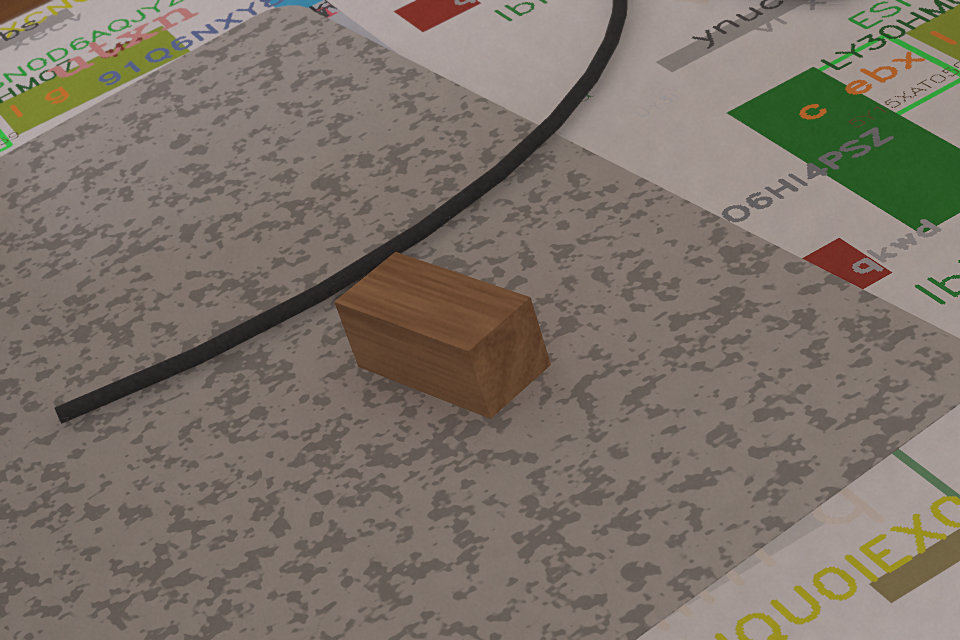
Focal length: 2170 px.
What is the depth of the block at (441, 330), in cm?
61.1
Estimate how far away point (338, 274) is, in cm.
64.1
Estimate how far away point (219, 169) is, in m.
0.72
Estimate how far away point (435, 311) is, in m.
0.58
